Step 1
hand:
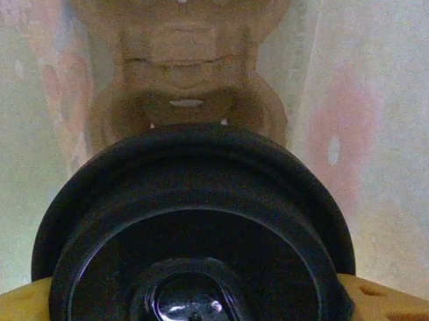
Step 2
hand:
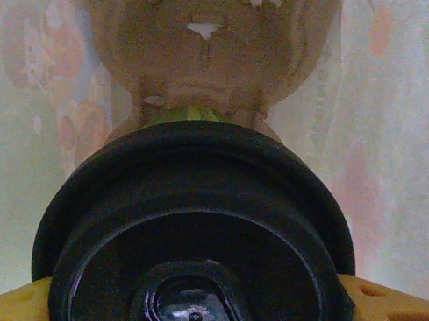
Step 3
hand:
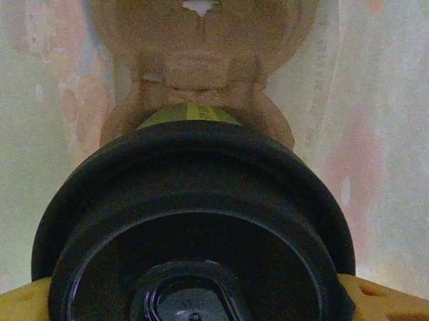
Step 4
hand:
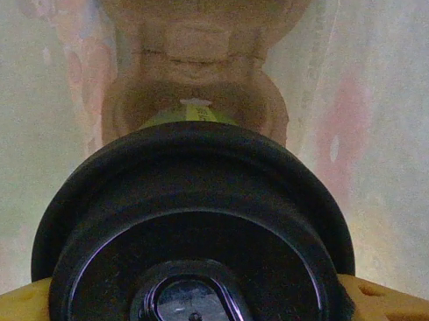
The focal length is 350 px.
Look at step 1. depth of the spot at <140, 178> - 78 millimeters.
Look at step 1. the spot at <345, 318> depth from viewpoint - 80 millimeters.
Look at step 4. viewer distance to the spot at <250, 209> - 76 millimeters.
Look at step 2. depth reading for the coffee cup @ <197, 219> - 75 millimeters.
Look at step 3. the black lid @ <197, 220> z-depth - 74 millimeters.
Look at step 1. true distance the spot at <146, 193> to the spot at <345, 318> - 54 millimeters.
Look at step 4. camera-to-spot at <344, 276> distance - 90 millimeters.
